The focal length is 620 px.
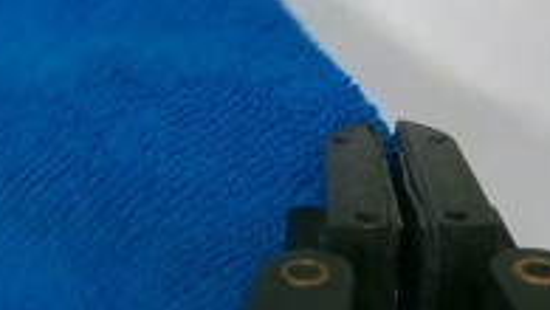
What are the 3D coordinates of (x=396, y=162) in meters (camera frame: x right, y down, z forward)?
(0.021, 0.001, 0.106)

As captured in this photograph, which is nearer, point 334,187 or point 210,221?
point 334,187

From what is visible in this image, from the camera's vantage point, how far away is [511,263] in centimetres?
6.8

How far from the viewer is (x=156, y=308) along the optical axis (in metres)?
0.132

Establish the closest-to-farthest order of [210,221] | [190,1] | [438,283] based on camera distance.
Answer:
[438,283], [210,221], [190,1]

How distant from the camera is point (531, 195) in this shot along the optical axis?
0.455 feet

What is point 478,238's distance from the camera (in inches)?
2.91

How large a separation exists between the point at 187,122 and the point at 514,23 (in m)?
0.088

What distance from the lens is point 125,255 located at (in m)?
0.141

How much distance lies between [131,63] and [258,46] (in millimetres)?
35

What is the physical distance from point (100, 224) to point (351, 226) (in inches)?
3.35

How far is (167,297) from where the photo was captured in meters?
0.132

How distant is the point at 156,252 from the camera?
13.8cm

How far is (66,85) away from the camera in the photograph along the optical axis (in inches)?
6.62

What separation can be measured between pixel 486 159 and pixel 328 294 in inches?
3.60

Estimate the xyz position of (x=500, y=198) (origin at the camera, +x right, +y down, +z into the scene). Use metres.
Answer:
(0.053, 0.010, 0.140)

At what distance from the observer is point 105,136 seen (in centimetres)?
15.5

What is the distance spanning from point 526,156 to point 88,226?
10.4 cm

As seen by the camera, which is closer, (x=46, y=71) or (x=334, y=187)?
(x=334, y=187)

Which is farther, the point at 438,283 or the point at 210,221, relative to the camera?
the point at 210,221

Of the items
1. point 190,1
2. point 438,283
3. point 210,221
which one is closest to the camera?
point 438,283

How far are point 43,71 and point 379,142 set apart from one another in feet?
0.344

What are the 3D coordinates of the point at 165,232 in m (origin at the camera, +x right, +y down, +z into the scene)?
(-0.024, 0.017, 0.139)
